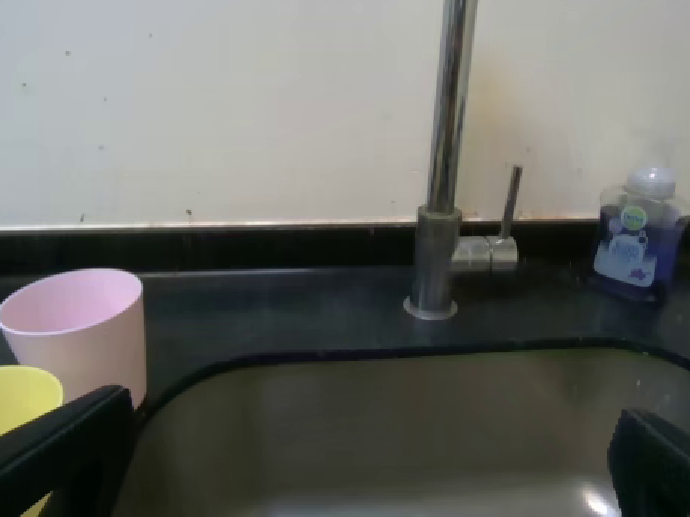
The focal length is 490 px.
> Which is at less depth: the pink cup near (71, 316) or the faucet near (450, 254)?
the pink cup
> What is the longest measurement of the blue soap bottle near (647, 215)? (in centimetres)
12.6 cm
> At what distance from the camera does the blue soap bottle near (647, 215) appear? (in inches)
17.8 in
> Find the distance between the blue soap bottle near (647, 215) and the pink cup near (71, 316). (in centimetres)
47.4 cm
